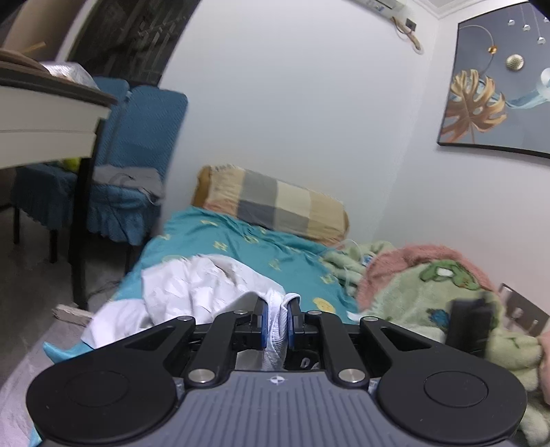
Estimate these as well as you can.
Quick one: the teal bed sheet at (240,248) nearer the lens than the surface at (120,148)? yes
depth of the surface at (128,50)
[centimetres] Around 110.6 cm.
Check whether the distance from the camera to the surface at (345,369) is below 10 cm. yes
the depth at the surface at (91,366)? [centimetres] It's 5.2 cm away.
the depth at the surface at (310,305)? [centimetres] I'd estimate 63.2 cm.
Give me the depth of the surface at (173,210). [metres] Looks like 1.392 m.
